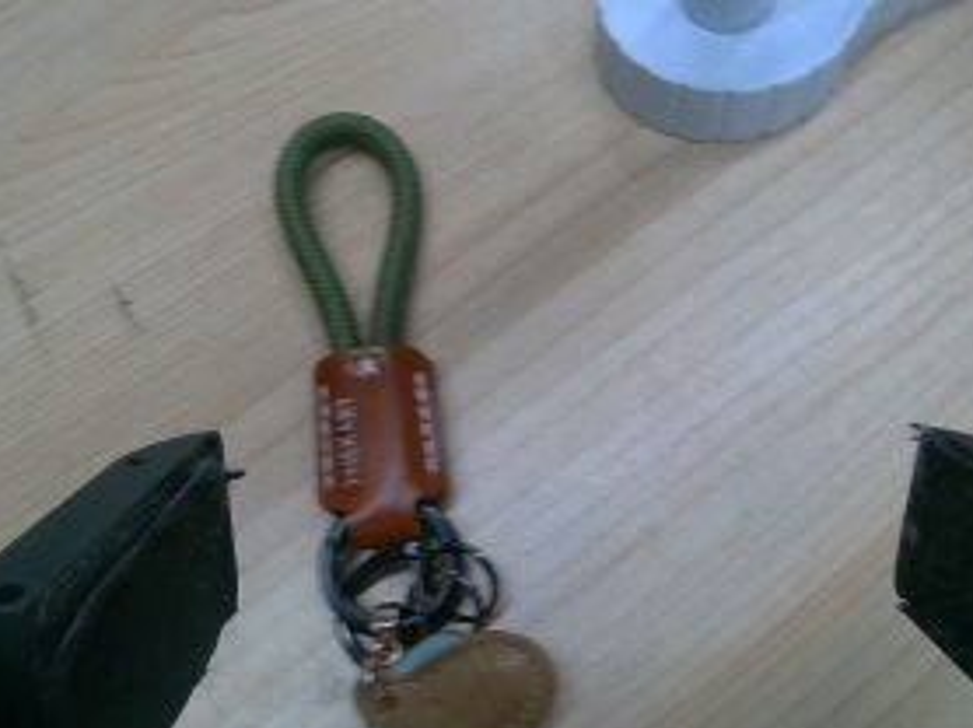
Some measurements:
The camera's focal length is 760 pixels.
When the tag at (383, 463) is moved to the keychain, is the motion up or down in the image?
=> Down.
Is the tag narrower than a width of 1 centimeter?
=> No.
